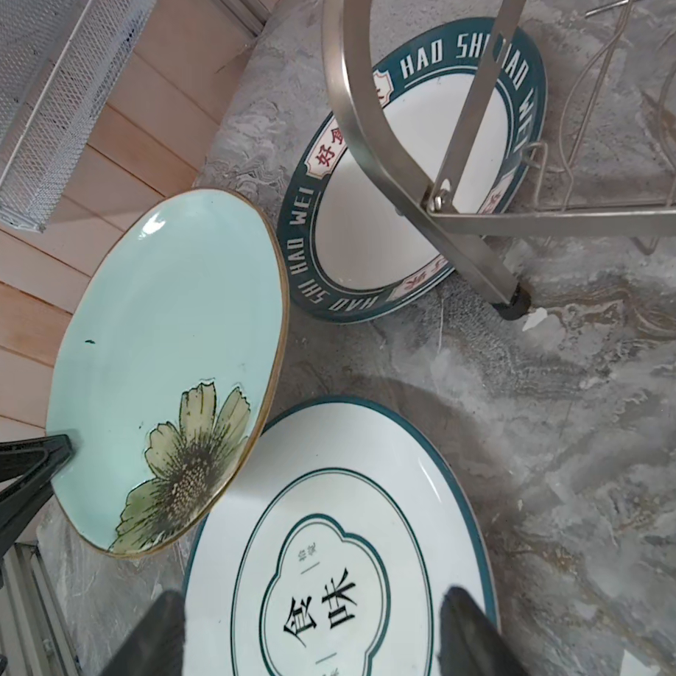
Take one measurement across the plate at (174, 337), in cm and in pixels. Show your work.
Physical size ≈ 18.2 cm
Opposite edges: (85, 538), (249, 203)
Size in the image = √((249 - 85)² + (538 - 203)²) = 373 px
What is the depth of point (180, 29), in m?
0.635
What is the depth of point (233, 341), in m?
0.250
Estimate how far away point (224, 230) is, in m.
0.269
